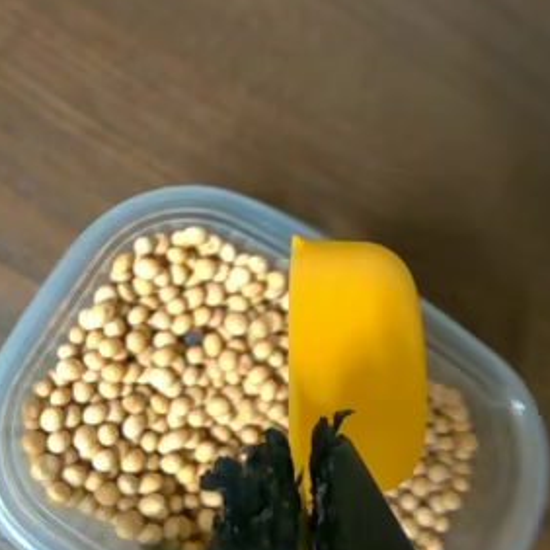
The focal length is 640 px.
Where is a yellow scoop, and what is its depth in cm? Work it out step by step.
Location: (355, 318)
Edge pixels: (289, 362), (424, 362)
Size in the image = 424 - 289 = 135 px
Physical size ≈ 2.9 cm
Distance from the camera = focal length * physical size / size in the image = 640 * 2.9 / 135 = 13.7 cm
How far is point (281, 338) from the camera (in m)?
0.209
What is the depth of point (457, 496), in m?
0.210
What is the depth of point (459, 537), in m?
0.202
